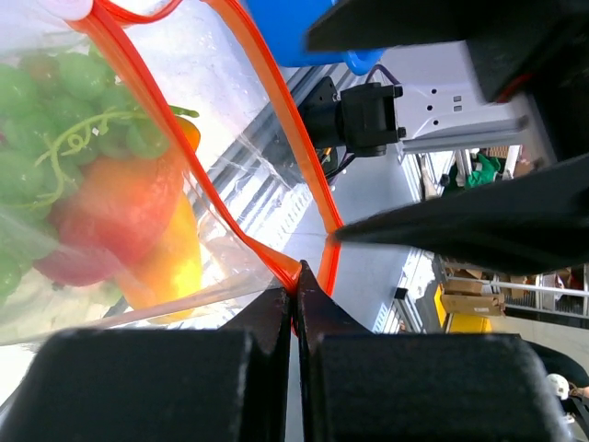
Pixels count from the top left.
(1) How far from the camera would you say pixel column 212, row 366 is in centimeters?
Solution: 3.2
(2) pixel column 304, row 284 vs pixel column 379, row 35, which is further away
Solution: pixel column 379, row 35
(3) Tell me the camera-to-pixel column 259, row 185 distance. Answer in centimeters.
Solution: 45.6
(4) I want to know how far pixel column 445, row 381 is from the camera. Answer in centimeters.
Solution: 3.2
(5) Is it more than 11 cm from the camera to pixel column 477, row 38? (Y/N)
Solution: Y.
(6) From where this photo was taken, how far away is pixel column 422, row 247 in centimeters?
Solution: 12.5
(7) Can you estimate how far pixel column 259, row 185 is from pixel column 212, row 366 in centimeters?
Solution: 43.0
